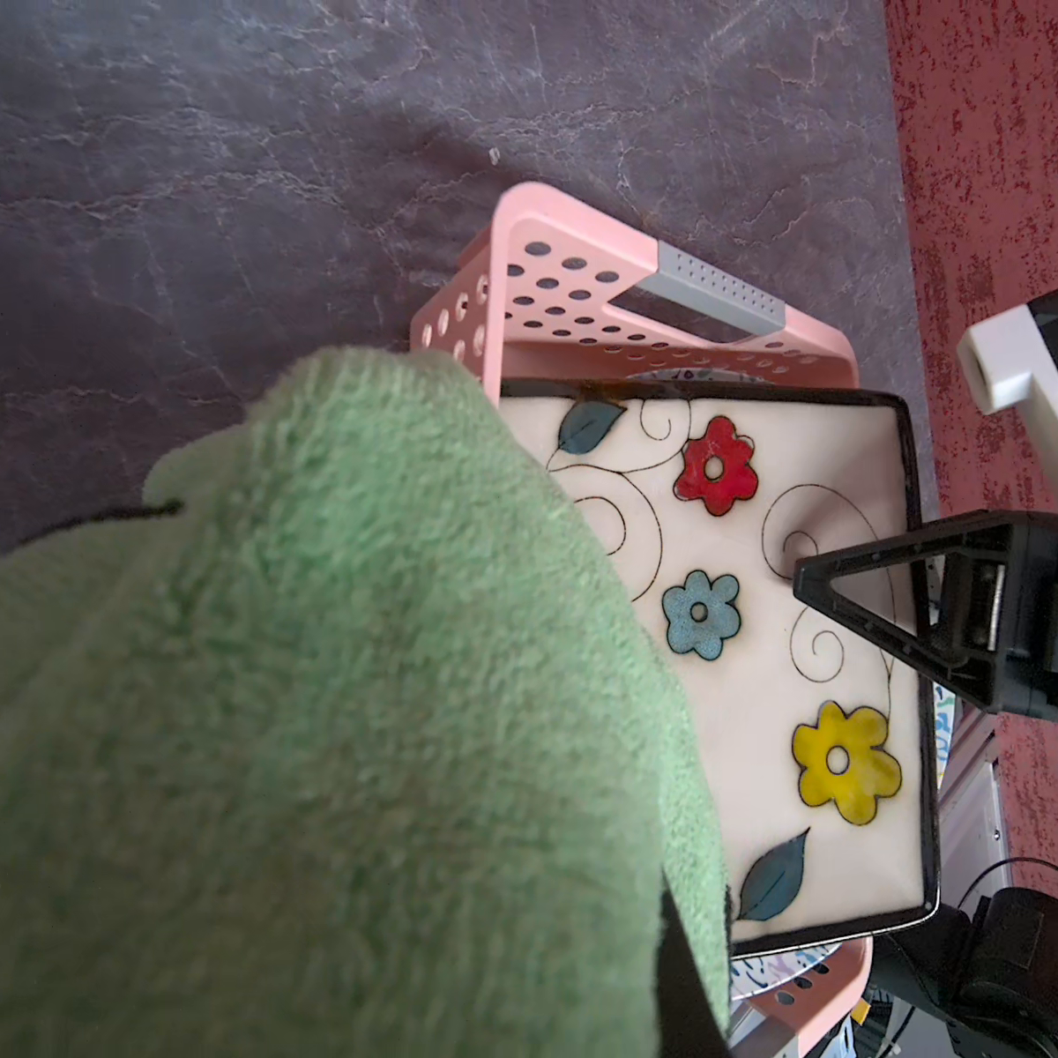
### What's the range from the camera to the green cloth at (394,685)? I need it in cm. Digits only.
5.6

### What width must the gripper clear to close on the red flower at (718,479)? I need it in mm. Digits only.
38

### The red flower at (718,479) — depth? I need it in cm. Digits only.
26.0

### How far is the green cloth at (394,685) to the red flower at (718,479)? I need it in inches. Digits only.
8.6

